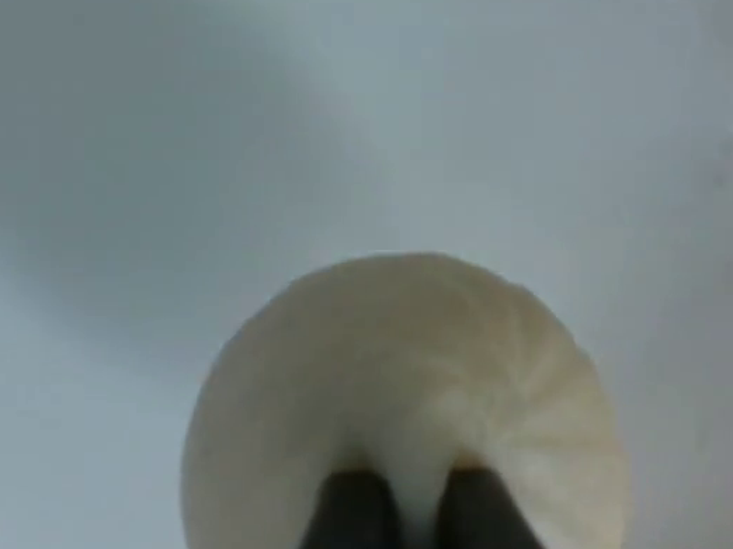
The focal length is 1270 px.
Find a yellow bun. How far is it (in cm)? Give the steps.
Pixel: (403, 372)
Opposite edges: (182, 461), (615, 426)
Size in the image = √((615 - 182)² + (461 - 426)²) = 434 px
Physical size ≈ 4.3 cm
Depth = focal length × physical size / size in the image = 1270 × 4.3 / 434 = 12.6 cm
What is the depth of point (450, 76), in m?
0.180
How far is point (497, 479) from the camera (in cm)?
11.3
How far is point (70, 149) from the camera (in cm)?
18.7
